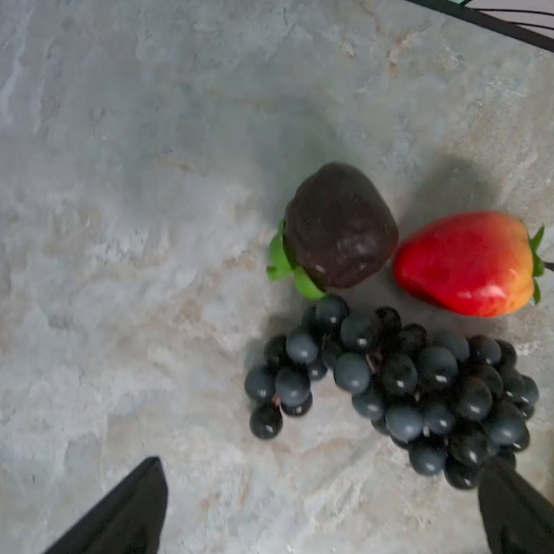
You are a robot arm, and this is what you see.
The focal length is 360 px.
(1) In standard image coordinates, where y grows downward, which of the dark avocado or the dark grapes at x=400, y=376 has the larger y value?
Options: the dark grapes | the dark avocado
Solution: the dark grapes
(2) Suppose a half-photo thumbnail must exclude the strawberry at x=467, y=264. Which half, right or left, should it show?
Options: right | left
Solution: left
(3) A vertical line sweeps across the photo from right to left. Which does it reach last, the dark avocado or the strawberry at x=467, y=264?
Options: the dark avocado | the strawberry
Solution: the dark avocado
